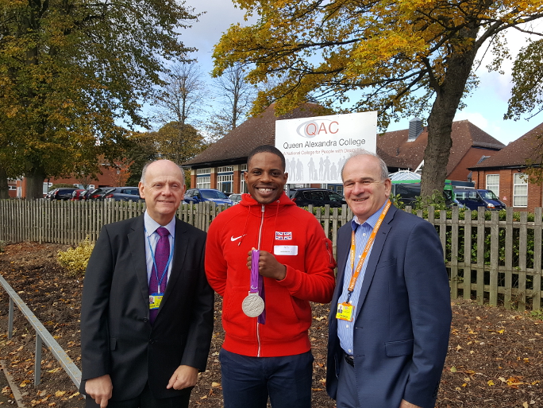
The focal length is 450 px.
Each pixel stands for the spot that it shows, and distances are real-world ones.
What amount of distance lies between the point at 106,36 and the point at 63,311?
49.8 ft

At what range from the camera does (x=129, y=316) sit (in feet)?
7.55

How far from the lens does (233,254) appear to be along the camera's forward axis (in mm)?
2368

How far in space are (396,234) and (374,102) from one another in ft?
39.1

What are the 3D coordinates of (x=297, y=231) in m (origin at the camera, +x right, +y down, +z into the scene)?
(0.14, 0.14, 2.36)

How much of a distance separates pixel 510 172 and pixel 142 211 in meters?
30.0

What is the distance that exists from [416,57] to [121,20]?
15.0 meters

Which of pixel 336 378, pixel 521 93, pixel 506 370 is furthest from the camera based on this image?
pixel 521 93

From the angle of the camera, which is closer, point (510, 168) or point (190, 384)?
point (190, 384)

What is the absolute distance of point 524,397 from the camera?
12.5ft

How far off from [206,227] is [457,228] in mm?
5480

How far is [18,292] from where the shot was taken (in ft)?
27.9

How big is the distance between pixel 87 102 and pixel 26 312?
15.1m

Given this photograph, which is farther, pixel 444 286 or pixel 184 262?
pixel 184 262

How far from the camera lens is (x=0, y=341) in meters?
6.23

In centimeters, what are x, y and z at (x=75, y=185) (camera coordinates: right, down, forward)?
(-2789, -259, 6455)

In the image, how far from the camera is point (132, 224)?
2468mm

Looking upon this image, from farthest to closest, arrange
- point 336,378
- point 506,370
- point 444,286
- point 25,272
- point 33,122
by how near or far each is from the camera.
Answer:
point 33,122
point 25,272
point 506,370
point 336,378
point 444,286

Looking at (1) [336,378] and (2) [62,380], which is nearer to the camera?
(1) [336,378]

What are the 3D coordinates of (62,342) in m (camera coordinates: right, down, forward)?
(-2.63, 1.74, 5.71)

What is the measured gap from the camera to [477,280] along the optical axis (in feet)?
22.6

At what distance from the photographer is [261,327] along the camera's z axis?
2287 mm

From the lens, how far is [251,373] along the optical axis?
229 centimetres
